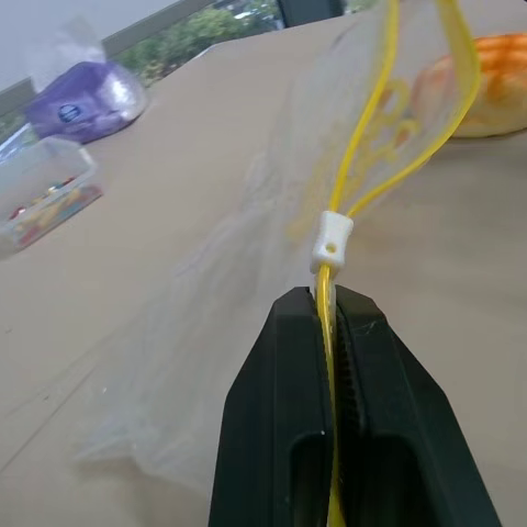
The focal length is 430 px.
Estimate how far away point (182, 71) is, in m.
0.641
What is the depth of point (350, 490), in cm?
6.6
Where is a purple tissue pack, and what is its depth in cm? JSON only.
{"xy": [94, 99], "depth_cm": 50.9}
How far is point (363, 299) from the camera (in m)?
0.085
